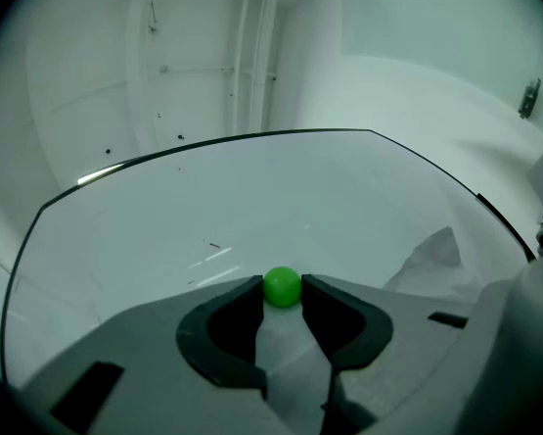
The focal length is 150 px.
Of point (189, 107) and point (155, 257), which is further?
point (189, 107)

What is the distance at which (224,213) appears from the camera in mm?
161

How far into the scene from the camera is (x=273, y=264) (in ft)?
0.406

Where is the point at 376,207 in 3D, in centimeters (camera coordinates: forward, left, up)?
(18.1, -14.9, 1.2)

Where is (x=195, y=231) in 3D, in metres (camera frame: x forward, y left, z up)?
(0.143, 0.078, -0.015)

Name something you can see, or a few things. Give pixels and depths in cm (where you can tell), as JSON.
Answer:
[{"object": "green magnet", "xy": [283, 285], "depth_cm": 10.4}, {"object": "paper", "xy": [429, 260]}]

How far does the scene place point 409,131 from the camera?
716mm

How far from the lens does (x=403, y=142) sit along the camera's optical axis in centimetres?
78.8

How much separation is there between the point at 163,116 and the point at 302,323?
2372 millimetres

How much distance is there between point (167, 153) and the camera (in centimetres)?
26.0

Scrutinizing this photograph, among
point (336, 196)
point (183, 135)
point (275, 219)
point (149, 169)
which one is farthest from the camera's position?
point (183, 135)

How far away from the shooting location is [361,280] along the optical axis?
0.112m

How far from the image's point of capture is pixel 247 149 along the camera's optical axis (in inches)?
11.08

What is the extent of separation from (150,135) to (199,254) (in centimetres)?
224.9

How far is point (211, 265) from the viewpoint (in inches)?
4.75

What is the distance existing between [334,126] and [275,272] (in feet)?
5.291

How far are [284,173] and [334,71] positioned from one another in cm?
164.0

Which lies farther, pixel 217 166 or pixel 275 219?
pixel 217 166
